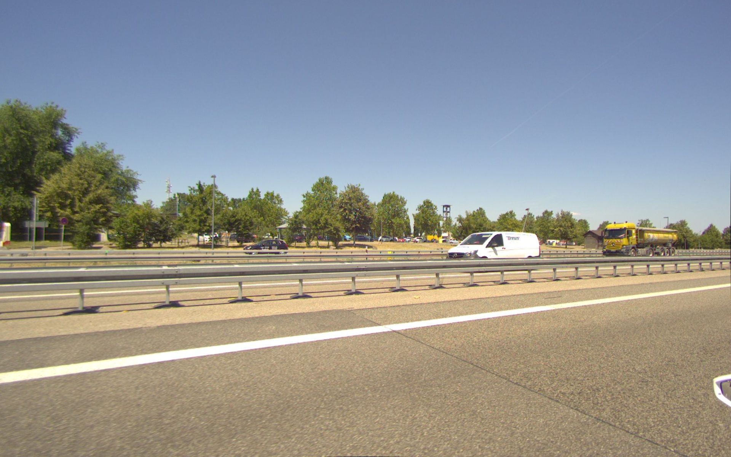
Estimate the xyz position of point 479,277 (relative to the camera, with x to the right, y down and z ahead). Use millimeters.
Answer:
(3755, 1491, 12602)

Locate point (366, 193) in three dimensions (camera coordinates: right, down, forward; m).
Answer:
(-0.19, -4.86, 50.29)

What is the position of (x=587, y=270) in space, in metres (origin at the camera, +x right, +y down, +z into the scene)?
(9.38, 1.63, 16.06)

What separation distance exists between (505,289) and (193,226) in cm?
3745

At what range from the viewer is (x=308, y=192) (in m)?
71.5

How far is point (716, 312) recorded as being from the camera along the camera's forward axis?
7.57 m

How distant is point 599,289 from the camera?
10.3 meters

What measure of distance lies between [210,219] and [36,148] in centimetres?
3375

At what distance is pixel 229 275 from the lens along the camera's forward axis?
732 cm

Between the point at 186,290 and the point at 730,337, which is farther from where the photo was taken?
the point at 186,290

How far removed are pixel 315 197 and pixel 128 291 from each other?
208 feet

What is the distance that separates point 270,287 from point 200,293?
64.3 inches

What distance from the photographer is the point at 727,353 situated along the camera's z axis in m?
4.90

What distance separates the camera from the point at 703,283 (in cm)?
1223

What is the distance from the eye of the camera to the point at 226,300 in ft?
24.1

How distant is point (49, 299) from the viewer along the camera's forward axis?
7.33 meters

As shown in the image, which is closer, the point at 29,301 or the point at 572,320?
the point at 572,320

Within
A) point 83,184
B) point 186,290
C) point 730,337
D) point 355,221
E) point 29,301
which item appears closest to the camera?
point 730,337

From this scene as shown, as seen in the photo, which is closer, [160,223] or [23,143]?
[160,223]

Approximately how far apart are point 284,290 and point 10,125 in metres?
62.1

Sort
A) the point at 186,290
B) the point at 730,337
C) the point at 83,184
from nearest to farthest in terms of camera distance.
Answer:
the point at 730,337, the point at 186,290, the point at 83,184

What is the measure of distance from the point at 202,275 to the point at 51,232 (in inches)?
2656

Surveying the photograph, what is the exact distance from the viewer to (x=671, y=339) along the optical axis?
5467mm
